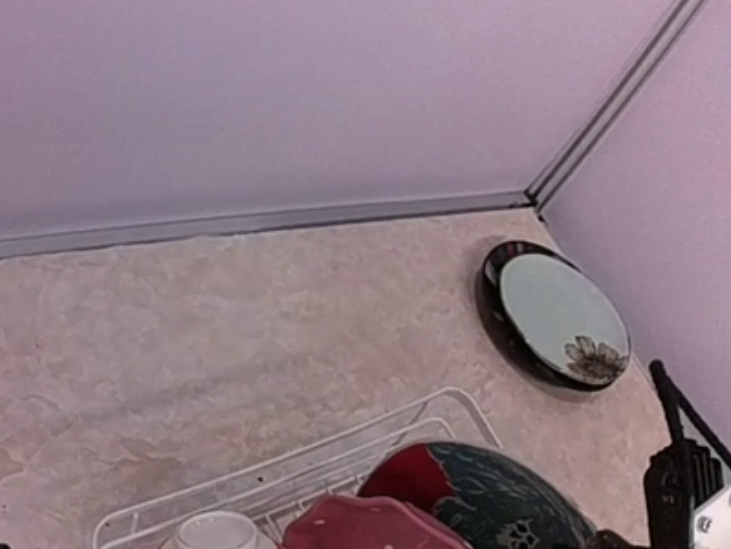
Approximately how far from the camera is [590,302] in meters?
0.817

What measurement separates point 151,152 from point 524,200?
63.4 centimetres

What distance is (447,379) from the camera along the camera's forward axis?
0.663 m

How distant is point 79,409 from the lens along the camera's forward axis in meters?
0.466

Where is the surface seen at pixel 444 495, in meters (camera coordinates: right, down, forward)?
(0.051, 0.136, 0.384)

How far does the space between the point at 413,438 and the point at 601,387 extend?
26.4cm

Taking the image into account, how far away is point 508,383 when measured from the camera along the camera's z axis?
27.58 inches

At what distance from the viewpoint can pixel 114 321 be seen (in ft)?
1.739

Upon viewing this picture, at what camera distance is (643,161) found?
873mm

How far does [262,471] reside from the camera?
508mm

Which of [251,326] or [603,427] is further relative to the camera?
[603,427]

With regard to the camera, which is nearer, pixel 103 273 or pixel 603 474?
pixel 103 273

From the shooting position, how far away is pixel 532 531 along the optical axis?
13.75 inches

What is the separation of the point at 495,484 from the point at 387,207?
49.9cm

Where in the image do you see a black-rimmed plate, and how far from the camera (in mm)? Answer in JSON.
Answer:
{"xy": [552, 315], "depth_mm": 783}

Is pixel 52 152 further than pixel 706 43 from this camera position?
No

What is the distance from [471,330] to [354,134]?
255 millimetres

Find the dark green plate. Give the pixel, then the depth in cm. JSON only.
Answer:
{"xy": [528, 527], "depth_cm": 35.1}

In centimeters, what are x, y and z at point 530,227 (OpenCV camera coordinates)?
(24.1, -6.7, 92.5)
